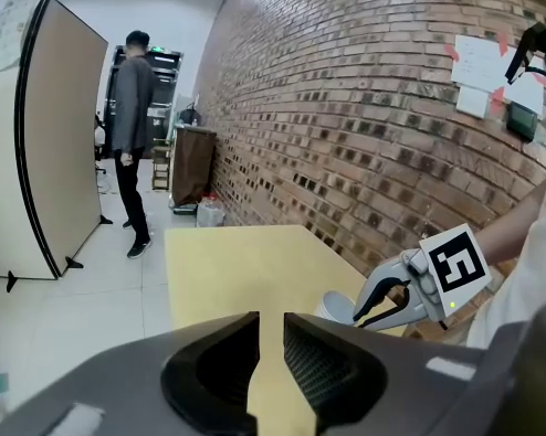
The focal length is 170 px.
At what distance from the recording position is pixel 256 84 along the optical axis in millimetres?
1191

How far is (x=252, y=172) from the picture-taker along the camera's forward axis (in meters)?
1.236

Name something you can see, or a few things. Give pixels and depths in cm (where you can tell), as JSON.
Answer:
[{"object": "person", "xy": [134, 134], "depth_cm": 87.8}, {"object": "cup", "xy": [335, 307]}]

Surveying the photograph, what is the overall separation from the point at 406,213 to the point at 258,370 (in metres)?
0.582

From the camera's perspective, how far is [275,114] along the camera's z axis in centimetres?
100.0

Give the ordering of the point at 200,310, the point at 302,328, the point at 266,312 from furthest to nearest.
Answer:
the point at 266,312, the point at 200,310, the point at 302,328

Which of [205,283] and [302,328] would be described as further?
[205,283]

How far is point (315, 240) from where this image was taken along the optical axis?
28.44 inches

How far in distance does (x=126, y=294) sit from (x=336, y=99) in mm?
1680

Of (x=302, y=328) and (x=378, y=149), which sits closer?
(x=302, y=328)

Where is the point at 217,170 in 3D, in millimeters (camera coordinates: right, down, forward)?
(-657, -572, 1905)

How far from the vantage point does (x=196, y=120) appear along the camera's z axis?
2.285 meters

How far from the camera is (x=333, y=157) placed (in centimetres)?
68.4

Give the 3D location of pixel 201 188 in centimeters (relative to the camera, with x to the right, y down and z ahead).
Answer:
(-83.1, -36.0, 186.3)

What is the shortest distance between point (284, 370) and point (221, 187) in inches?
69.52

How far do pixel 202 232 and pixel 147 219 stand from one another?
173.8cm

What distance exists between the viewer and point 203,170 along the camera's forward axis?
1788mm

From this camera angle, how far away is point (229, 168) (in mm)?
1596
